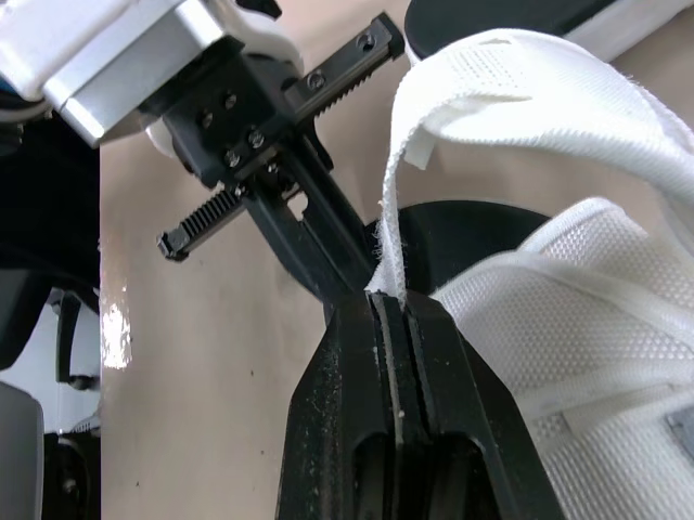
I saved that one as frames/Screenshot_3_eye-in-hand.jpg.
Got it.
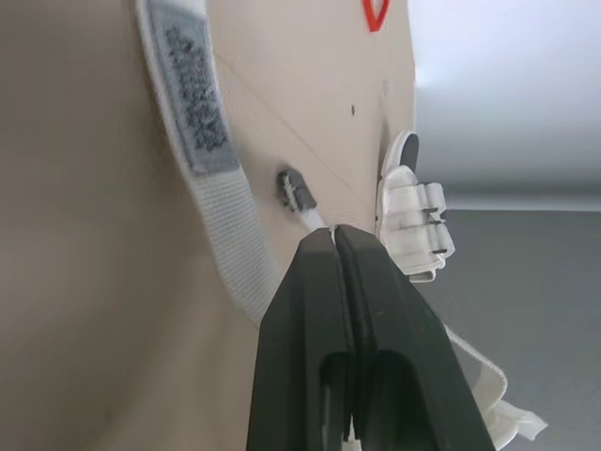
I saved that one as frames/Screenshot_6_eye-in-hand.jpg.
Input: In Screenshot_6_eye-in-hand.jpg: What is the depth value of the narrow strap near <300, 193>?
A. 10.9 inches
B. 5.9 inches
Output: B
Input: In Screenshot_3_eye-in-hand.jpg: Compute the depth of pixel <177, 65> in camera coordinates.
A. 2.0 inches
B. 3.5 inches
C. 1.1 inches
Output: B
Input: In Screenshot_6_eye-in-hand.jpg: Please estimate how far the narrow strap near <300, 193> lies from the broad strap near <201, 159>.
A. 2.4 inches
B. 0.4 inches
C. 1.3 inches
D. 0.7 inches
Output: A
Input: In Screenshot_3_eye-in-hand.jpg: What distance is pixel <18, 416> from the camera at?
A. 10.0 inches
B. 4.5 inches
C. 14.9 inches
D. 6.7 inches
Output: A
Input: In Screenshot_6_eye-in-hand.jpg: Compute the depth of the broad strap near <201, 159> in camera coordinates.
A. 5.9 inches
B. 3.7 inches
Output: B
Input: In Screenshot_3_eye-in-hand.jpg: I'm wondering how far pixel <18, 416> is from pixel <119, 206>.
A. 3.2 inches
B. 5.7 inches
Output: B
